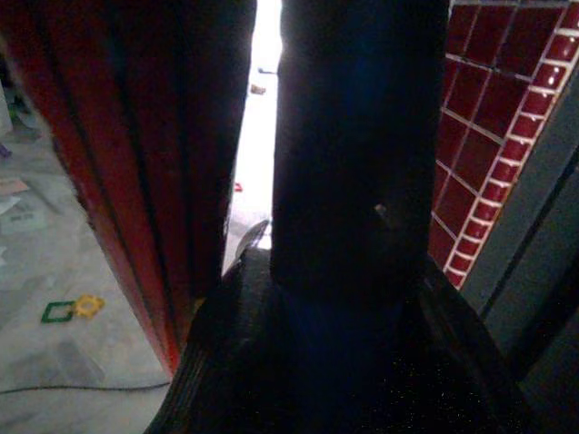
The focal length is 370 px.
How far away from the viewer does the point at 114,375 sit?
2.949 ft

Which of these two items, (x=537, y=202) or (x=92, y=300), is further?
(x=92, y=300)

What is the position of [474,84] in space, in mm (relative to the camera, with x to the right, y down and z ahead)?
(187, -134, 374)

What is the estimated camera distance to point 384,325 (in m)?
0.063

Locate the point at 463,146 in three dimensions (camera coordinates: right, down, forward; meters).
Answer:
(0.181, -0.073, 0.386)

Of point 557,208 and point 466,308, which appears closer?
point 466,308

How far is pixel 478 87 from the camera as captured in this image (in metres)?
0.366

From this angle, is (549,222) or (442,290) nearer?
(442,290)

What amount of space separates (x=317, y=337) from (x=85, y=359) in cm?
105.6

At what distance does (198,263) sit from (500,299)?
0.405 m

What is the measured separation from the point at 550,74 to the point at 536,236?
0.143 metres

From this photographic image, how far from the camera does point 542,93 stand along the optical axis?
0.298 meters

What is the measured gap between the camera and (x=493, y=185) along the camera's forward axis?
1.137 feet

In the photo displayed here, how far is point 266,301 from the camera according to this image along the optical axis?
0.203 feet

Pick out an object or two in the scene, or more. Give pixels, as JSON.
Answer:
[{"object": "red handle", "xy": [135, 181]}]

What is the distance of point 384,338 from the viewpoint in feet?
0.207

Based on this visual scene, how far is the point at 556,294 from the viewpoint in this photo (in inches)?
14.68

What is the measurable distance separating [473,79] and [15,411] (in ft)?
3.437
